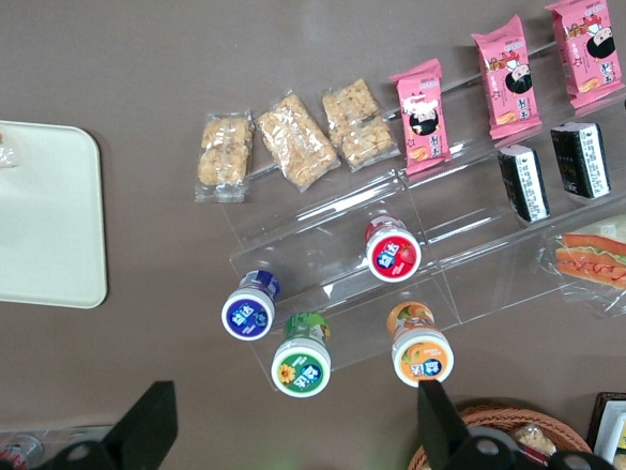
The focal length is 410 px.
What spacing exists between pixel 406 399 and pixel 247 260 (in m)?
0.332

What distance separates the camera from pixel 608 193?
425 mm

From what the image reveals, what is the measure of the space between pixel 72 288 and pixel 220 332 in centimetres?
23.1

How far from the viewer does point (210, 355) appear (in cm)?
64.4

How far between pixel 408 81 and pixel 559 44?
7.32 inches

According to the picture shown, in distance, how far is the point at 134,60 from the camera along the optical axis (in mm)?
544

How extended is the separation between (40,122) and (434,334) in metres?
0.577

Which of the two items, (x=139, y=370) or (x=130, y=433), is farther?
(x=139, y=370)

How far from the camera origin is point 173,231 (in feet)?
1.965

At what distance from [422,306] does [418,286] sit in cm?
15.5

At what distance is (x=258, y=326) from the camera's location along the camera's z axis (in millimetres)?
439

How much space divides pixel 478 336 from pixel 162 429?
0.570m

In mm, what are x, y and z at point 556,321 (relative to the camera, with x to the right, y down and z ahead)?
(362, 129, 592)

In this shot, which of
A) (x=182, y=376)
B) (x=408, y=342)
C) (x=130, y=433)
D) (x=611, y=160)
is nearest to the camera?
(x=130, y=433)

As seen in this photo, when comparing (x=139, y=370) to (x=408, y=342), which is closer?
(x=408, y=342)

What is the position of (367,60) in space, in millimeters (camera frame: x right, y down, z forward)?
(70, -222, 525)

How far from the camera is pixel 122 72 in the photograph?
54.9 centimetres

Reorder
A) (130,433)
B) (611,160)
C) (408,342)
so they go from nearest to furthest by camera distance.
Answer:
(130,433), (408,342), (611,160)

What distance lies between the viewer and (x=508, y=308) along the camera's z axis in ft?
1.954

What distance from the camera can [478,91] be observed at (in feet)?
1.714

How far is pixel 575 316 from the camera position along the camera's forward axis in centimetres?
58.9

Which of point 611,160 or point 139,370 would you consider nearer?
point 611,160

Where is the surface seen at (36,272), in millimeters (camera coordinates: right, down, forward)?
(-412, 56, 624)
